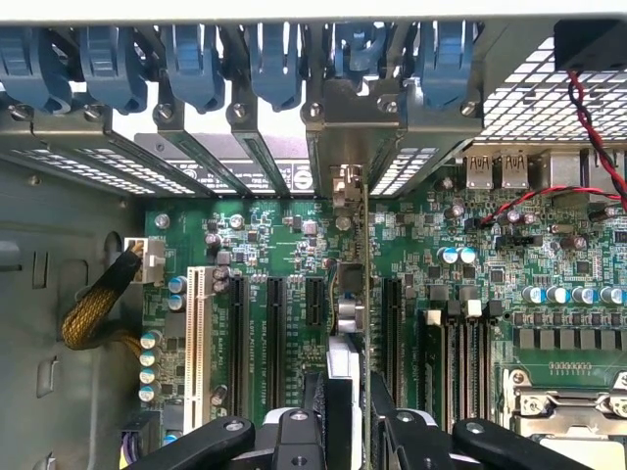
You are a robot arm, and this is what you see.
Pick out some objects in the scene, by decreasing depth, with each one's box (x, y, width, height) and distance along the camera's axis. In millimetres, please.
- black PCIe slot: [228, 276, 22, 141]; 209 mm
- black PCIe slot: [266, 277, 21, 132]; 209 mm
- cylindrical capacitor: [168, 276, 19, 18]; 206 mm
- cylindrical capacitor: [168, 294, 18, 17]; 206 mm
- cylindrical capacitor: [140, 330, 23, 20]; 205 mm
- black PCIe slot: [382, 278, 21, 128]; 204 mm
- cylindrical capacitor: [139, 348, 22, 19]; 204 mm
- cylindrical capacitor: [138, 382, 23, 20]; 203 mm
- cylindrical capacitor: [211, 385, 16, 21]; 202 mm
- cylindrical capacitor: [437, 247, 21, 18]; 202 mm
- cylindrical capacitor: [521, 286, 22, 19]; 201 mm
- cylindrical capacitor: [571, 287, 24, 18]; 200 mm
- cylindrical capacitor: [560, 236, 27, 15]; 200 mm
- cylindrical capacitor: [600, 287, 23, 18]; 199 mm
- cylindrical capacitor: [546, 286, 22, 19]; 199 mm
- blue plastic clip: [0, 26, 72, 88]; 92 mm
- blue plastic clip: [163, 25, 62, 89]; 91 mm
- blue plastic clip: [247, 24, 56, 88]; 91 mm
- blue plastic clip: [79, 26, 68, 88]; 91 mm
- blue plastic clip: [414, 22, 60, 88]; 89 mm

